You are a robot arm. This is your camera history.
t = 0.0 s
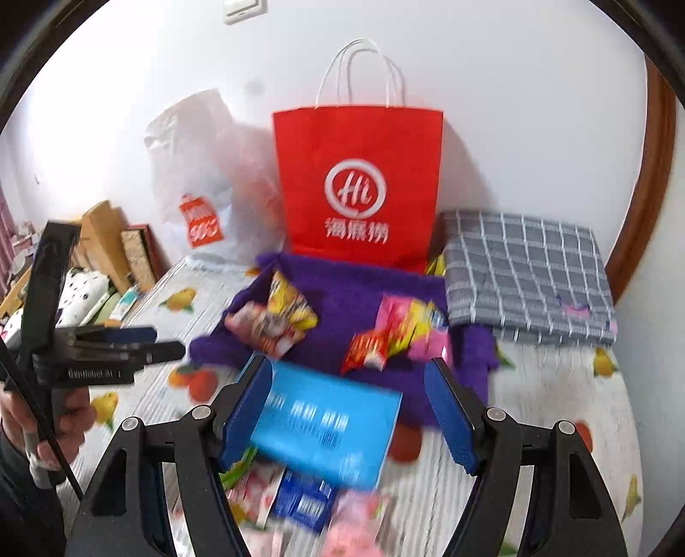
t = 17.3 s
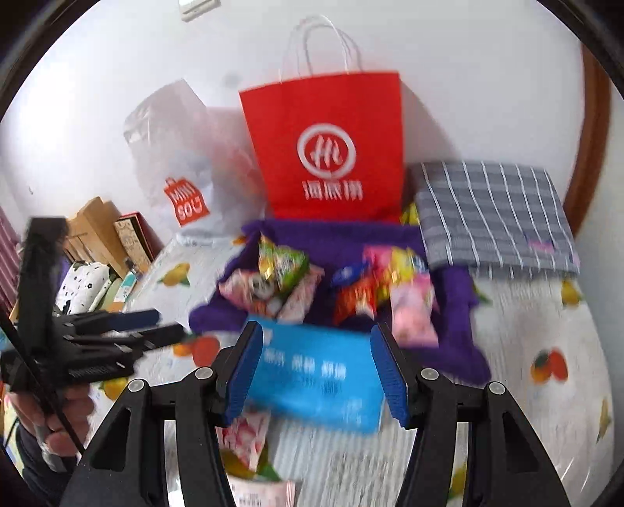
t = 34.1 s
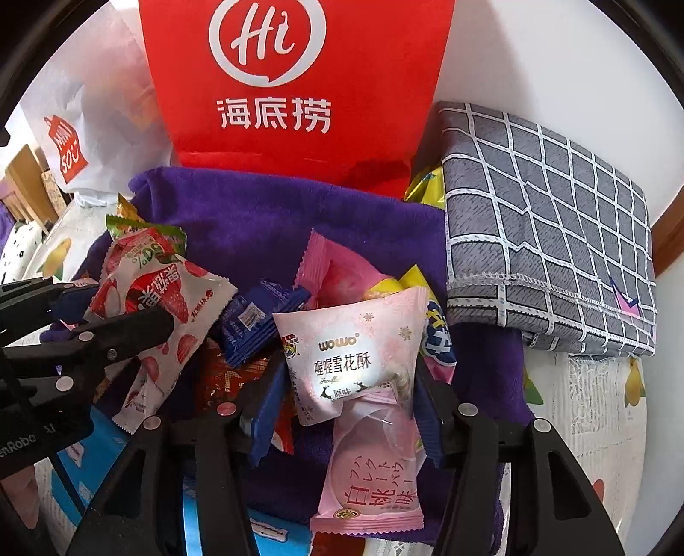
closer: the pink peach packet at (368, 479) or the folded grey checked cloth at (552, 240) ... the pink peach packet
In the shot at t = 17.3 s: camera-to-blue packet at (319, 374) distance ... 194 millimetres
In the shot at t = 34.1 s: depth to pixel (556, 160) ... 184 millimetres
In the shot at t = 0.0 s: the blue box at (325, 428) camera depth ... 194 millimetres
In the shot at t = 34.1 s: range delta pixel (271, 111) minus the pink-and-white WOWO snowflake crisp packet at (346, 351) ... 59 millimetres
